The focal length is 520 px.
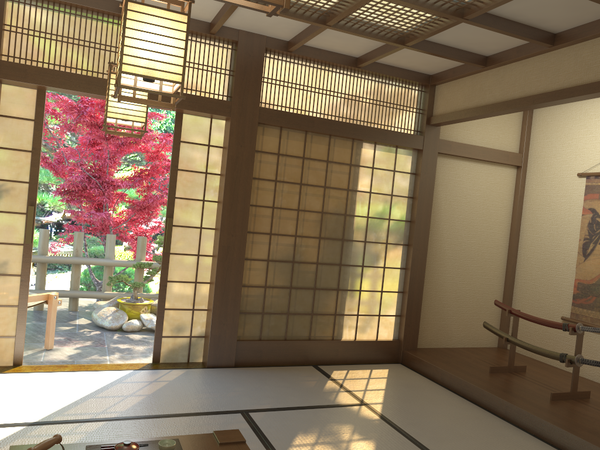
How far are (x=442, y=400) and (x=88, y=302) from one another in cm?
556

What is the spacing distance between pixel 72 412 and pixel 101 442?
1268 mm

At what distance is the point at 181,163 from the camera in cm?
462

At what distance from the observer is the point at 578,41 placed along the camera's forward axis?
12.4ft

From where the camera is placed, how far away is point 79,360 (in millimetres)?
4788

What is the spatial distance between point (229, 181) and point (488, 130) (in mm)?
3032

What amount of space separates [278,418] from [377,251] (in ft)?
7.31

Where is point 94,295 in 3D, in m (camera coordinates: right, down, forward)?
(-2.66, 0.91, 6.72)

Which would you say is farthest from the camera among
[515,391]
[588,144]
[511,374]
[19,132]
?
[588,144]

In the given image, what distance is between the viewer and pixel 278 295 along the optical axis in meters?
4.93

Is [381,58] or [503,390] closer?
[503,390]

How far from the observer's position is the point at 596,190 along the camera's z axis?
5.07m

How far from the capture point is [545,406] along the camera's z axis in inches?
160

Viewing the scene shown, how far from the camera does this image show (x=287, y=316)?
196 inches

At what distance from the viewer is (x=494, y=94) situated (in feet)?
15.0

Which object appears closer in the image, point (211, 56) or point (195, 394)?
point (195, 394)

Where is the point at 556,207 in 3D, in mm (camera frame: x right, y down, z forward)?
(2716, -183, 5505)

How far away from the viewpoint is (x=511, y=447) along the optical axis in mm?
3542

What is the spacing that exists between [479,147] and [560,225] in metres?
1.17

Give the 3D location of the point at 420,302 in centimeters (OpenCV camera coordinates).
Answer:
(126, 81, 546)

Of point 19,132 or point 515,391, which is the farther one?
point 515,391

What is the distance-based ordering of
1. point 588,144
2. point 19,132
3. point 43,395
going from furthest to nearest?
1. point 588,144
2. point 19,132
3. point 43,395

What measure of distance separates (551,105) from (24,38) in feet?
13.5
